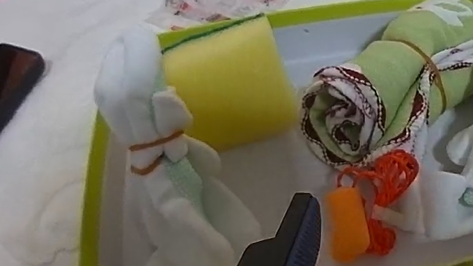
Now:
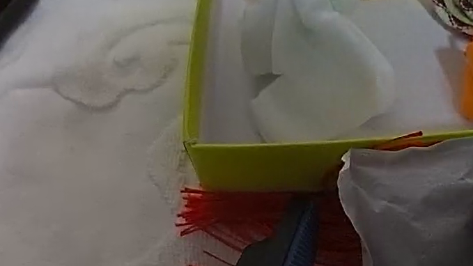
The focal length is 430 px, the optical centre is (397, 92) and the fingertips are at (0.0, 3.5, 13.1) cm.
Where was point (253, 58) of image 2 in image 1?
[139, 228]
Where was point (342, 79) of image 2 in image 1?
[200, 253]
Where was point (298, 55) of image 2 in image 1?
[164, 232]
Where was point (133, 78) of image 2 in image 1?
[62, 239]
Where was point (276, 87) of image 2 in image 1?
[157, 256]
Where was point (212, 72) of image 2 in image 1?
[114, 237]
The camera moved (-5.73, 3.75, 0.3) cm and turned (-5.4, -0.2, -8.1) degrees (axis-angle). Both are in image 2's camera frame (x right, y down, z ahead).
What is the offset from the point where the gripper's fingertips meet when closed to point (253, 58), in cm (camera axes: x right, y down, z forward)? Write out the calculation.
Same point in image 1: (139, 228)
Lens distortion: too large to triangulate
Depth ≈ 14.5 cm
Right of the camera ≈ -5.1 cm
Down from the camera ≈ -1.2 cm
From the fingertips = (right, down, depth) - fingertips = (-5.1, -1.2, 14.5) - (0.0, 3.5, 13.1) = (-5.1, -4.7, 1.4) cm
Would the fingertips close on that exact spot? no
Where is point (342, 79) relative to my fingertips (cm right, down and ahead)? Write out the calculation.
Same point in image 1: (200, 253)
Lens distortion: too large to triangulate
Depth ≈ 13.2 cm
Right of the camera = (x - centre x) · depth / focal length = (342 - 397) · 13.2 / 430 = -1.7 cm
Down from the camera = (y - centre y) · depth / focal length = (79 - 92) · 13.2 / 430 = -0.4 cm
From the fingertips = (right, down, depth) - fingertips = (-1.7, -0.4, 13.2) - (0.0, 3.5, 13.1) = (-1.7, -3.9, 0.1) cm
Would the fingertips close on that exact spot? no
